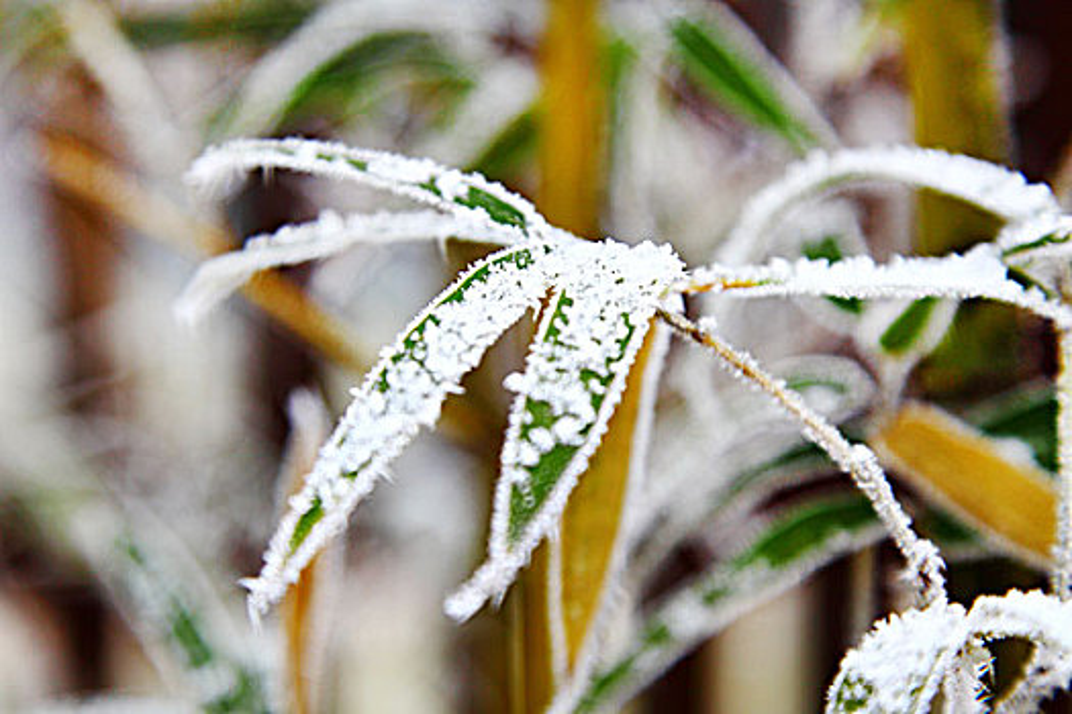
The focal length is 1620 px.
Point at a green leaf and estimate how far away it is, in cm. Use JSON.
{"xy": [399, 404], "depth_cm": 27.8}
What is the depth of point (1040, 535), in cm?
39.0
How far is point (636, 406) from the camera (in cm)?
34.8
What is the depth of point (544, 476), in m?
0.282
